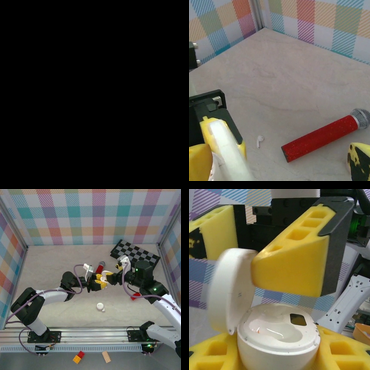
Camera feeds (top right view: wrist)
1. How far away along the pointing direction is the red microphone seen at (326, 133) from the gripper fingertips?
Roughly 237 millimeters.
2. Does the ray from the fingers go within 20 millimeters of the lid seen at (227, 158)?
No.
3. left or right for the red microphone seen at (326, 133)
Right.
